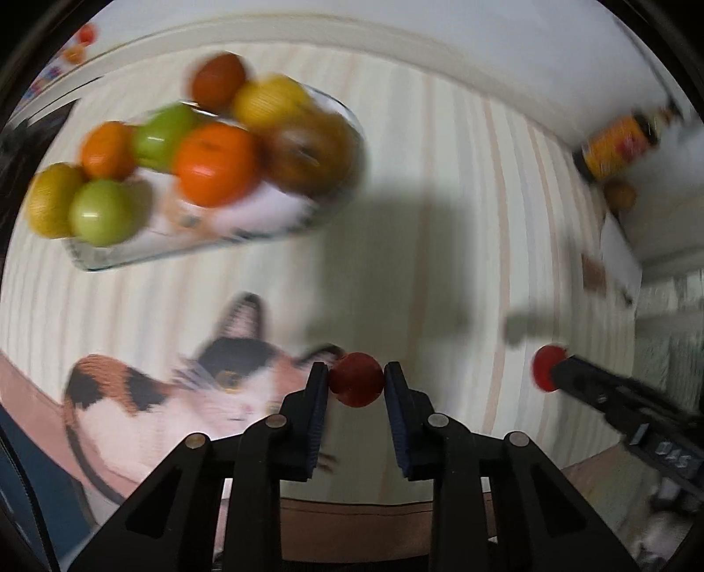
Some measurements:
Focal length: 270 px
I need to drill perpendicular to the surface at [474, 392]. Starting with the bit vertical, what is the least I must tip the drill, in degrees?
0
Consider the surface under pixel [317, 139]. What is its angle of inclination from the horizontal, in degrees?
28
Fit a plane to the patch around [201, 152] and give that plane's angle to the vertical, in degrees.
77
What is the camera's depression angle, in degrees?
76
